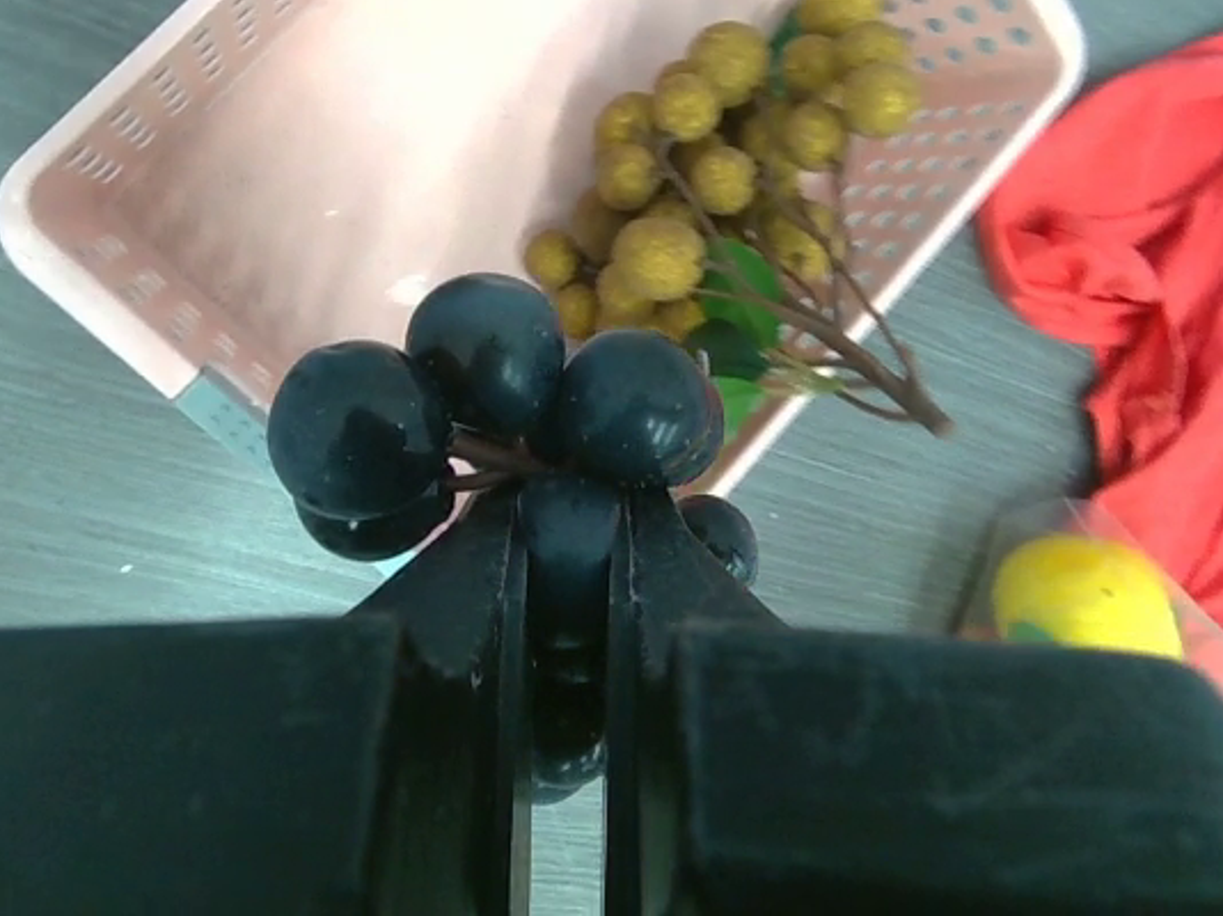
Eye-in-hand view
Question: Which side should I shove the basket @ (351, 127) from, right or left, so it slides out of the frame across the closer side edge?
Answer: right

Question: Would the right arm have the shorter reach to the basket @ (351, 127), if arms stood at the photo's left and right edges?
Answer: no

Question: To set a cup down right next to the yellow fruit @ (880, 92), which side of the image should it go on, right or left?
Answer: right

